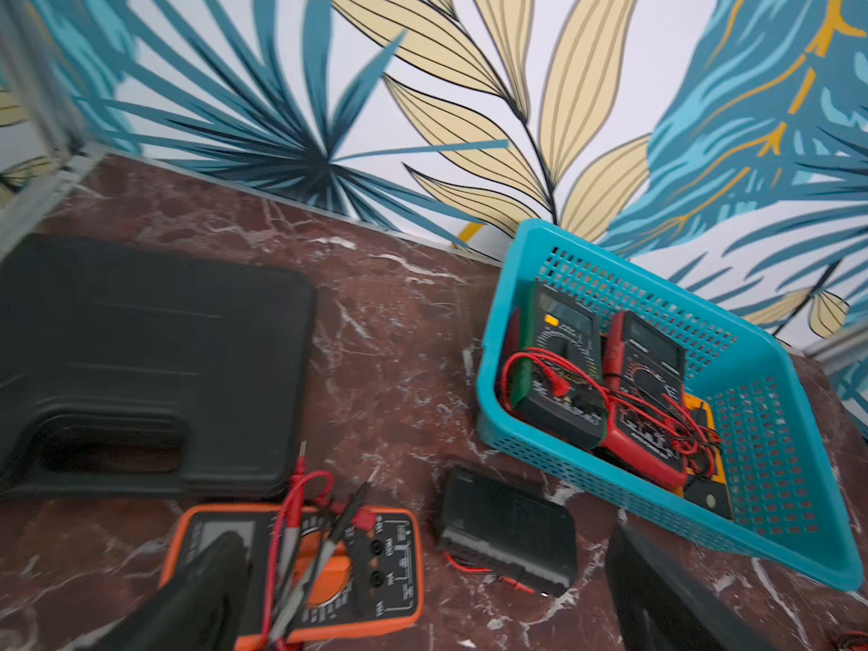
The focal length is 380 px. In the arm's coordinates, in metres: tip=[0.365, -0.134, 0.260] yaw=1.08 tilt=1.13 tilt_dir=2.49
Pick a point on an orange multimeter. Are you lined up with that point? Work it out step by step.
Orange multimeter: at (368, 593)
Where the gripper would land if lowered straight down: (329, 597)
Error right in the picture ≈ 0.026 m
Error up in the picture ≈ 0.002 m
Picture right, in the arm's axes = (cos(yaw), sin(yaw)) = (cos(1.08), sin(1.08)) = (0.471, 0.882)
Picture up, in the arm's axes = (-sin(yaw), cos(yaw)) = (-0.882, 0.471)
Move = error right × picture right + error up × picture up = 0.026 × (0.471, 0.882) + 0.002 × (-0.882, 0.471) = (0.010, 0.024) m
New position = tip + move = (0.365, -0.134) + (0.010, 0.024) = (0.375, -0.110) m
Distance to move = √(0.010² + 0.024²) = 0.026 m
Lined up (within 0.02 m)? 0.026 ≥ 0.02, so no
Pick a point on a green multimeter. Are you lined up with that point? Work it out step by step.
Green multimeter: at (557, 324)
Where the gripper would land if lowered straight down: (329, 597)
Error right in the picture ≈ 0.183 m
Error up in the picture ≈ 0.211 m
Picture right, in the arm's axes = (cos(yaw), sin(yaw)) = (cos(1.08), sin(1.08)) = (0.471, 0.882)
Picture up, in the arm's axes = (-sin(yaw), cos(yaw)) = (-0.882, 0.471)
Move = error right × picture right + error up × picture up = 0.183 × (0.471, 0.882) + 0.211 × (-0.882, 0.471) = (-0.100, 0.261) m
New position = tip + move = (0.365, -0.134) + (-0.100, 0.261) = (0.265, 0.127) m
Distance to move = √((-0.100)² + 0.261²) = 0.280 m
Lined up (within 0.02 m)? 0.280 ≥ 0.02, so no
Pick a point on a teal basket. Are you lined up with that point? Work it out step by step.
Teal basket: at (791, 519)
Where the gripper would land if lowered straight down: (329, 597)
Error right in the picture ≈ 0.418 m
Error up in the picture ≈ 0.060 m
Picture right, in the arm's axes = (cos(yaw), sin(yaw)) = (cos(1.08), sin(1.08)) = (0.471, 0.882)
Picture up, in the arm's axes = (-sin(yaw), cos(yaw)) = (-0.882, 0.471)
Move = error right × picture right + error up × picture up = 0.418 × (0.471, 0.882) + 0.060 × (-0.882, 0.471) = (0.144, 0.397) m
New position = tip + move = (0.365, -0.134) + (0.144, 0.397) = (0.509, 0.263) m
Distance to move = √(0.144² + 0.397²) = 0.422 m
Lined up (within 0.02 m)? 0.422 ≥ 0.02, so no
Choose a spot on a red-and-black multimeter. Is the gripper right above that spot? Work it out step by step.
Red-and-black multimeter: at (643, 354)
Where the gripper would land if lowered straight down: (329, 597)
Error right in the picture ≈ 0.295 m
Error up in the picture ≈ 0.206 m
Picture right, in the arm's axes = (cos(yaw), sin(yaw)) = (cos(1.08), sin(1.08)) = (0.471, 0.882)
Picture up, in the arm's axes = (-sin(yaw), cos(yaw)) = (-0.882, 0.471)
Move = error right × picture right + error up × picture up = 0.295 × (0.471, 0.882) + 0.206 × (-0.882, 0.471) = (-0.043, 0.357) m
New position = tip + move = (0.365, -0.134) + (-0.043, 0.357) = (0.322, 0.223) m
Distance to move = √((-0.043)² + 0.357²) = 0.360 m
Lined up (within 0.02 m)? 0.360 ≥ 0.02, so no
